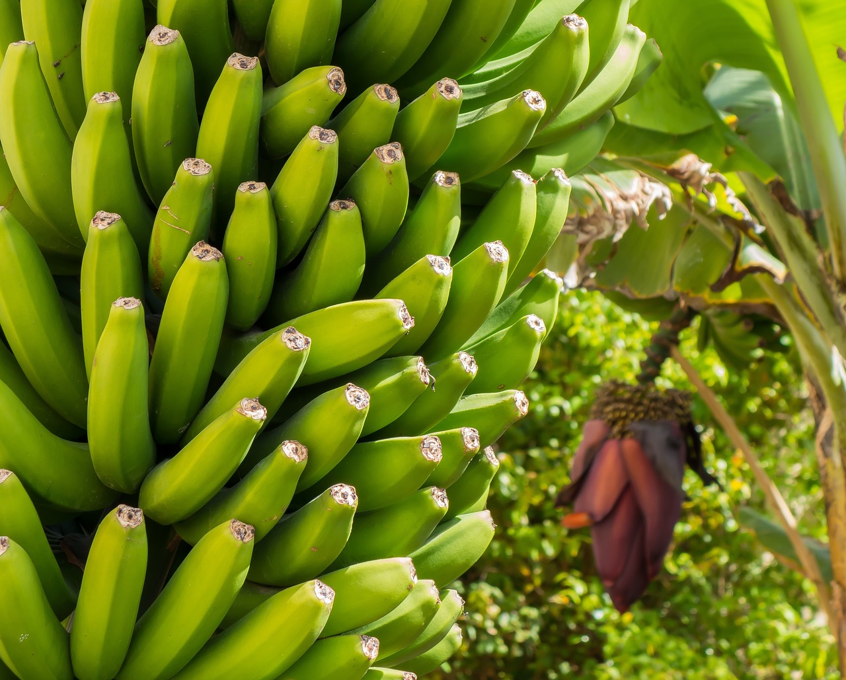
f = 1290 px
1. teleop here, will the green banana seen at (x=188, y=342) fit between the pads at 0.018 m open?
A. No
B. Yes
A
